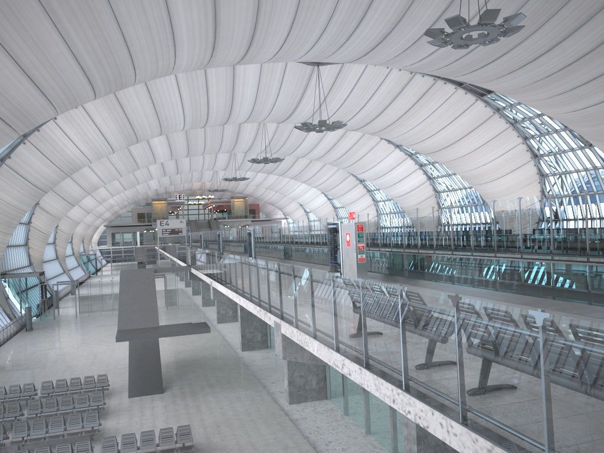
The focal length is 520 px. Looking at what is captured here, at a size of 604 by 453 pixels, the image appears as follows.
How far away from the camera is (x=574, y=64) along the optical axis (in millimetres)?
30956

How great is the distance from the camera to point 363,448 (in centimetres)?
1594

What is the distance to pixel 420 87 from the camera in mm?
43767

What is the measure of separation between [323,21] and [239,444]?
20019mm

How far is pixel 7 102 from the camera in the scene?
22.3 meters

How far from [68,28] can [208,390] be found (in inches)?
626

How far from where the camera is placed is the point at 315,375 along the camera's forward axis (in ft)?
67.6

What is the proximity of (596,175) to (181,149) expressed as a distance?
4229cm

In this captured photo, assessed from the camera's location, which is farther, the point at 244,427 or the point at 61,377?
the point at 61,377

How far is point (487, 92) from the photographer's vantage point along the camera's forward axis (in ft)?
143

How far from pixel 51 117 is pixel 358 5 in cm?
1637

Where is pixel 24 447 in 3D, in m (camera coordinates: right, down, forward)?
(-9.04, 7.20, 17.04)

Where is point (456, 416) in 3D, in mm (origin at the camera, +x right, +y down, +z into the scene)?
(1289, 1579, 4356)

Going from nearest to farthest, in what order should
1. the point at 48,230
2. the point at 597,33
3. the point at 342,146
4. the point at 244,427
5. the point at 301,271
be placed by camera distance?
the point at 301,271 < the point at 244,427 < the point at 597,33 < the point at 48,230 < the point at 342,146

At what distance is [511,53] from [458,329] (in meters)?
30.5

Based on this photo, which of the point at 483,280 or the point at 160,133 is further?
the point at 160,133

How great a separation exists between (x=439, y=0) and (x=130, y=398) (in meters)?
23.5

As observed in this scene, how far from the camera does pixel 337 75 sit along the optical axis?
137 feet

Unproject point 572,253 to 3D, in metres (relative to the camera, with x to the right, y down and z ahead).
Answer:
(5.71, 0.58, 11.04)

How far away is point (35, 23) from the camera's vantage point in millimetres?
20038

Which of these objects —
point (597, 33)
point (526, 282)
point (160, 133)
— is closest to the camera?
point (526, 282)

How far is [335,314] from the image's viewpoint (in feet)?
23.0

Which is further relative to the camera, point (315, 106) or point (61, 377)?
point (315, 106)
